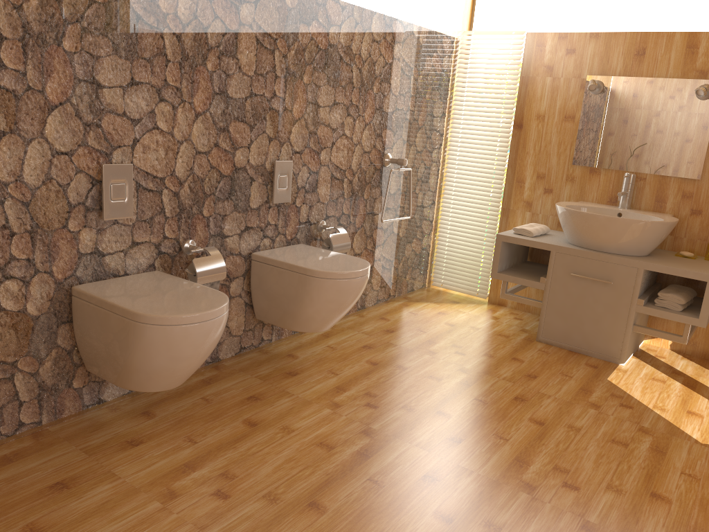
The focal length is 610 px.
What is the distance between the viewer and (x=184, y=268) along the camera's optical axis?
256cm

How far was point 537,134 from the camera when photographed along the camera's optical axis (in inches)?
151

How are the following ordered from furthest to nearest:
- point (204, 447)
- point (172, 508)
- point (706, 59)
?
point (706, 59) > point (204, 447) > point (172, 508)

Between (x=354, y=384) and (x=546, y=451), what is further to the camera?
(x=354, y=384)

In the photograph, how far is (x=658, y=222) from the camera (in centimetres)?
312

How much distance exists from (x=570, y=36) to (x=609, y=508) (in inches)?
108

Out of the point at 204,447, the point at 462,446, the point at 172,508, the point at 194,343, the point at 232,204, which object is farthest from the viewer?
the point at 232,204

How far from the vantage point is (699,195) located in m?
3.38

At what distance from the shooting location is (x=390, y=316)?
3743 mm

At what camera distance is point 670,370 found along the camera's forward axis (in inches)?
128

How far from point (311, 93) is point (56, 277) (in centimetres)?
147

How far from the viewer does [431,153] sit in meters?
4.06

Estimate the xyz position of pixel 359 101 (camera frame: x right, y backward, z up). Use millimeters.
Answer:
(28, -3300, 884)

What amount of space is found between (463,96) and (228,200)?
2.07m

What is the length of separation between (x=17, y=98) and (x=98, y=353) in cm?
87

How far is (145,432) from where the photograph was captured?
222cm

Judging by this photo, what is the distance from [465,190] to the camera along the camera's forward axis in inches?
165

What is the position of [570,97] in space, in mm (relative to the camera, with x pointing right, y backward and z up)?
(1298, -3696, 1015)

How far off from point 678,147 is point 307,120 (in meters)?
2.06

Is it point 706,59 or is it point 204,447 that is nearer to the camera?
point 204,447

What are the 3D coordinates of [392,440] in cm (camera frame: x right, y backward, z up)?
(14, -231, -66)

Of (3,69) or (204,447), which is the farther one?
(204,447)

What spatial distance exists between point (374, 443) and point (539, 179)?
7.48 ft
